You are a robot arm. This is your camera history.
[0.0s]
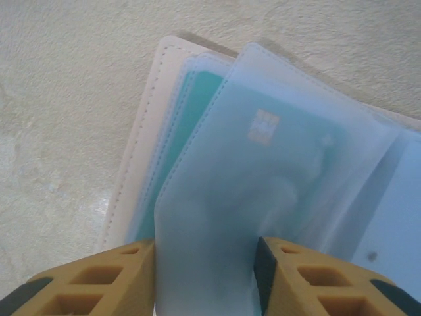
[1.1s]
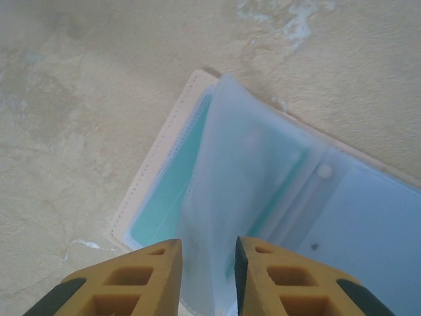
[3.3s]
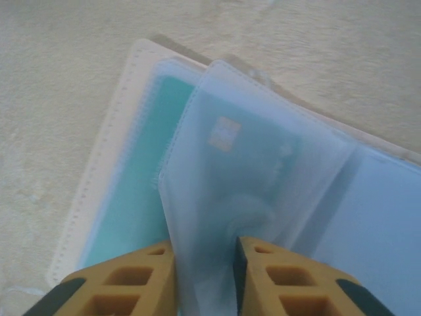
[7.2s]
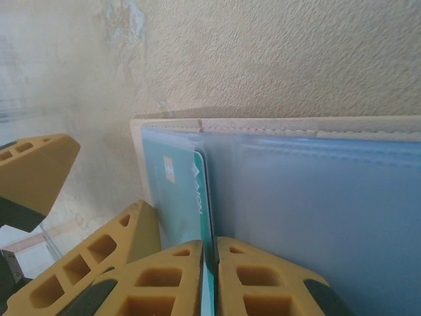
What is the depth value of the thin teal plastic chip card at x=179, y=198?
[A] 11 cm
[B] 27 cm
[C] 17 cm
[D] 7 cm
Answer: [A] 11 cm
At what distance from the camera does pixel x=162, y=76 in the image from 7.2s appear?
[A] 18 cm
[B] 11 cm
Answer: [B] 11 cm
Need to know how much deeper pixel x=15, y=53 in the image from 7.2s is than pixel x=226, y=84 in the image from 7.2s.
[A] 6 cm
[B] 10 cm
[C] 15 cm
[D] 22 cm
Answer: [D] 22 cm
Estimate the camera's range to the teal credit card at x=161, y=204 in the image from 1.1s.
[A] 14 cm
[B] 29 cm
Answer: [A] 14 cm
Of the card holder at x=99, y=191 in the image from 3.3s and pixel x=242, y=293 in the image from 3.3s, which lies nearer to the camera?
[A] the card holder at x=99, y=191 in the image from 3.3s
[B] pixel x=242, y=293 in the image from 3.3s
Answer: [B] pixel x=242, y=293 in the image from 3.3s
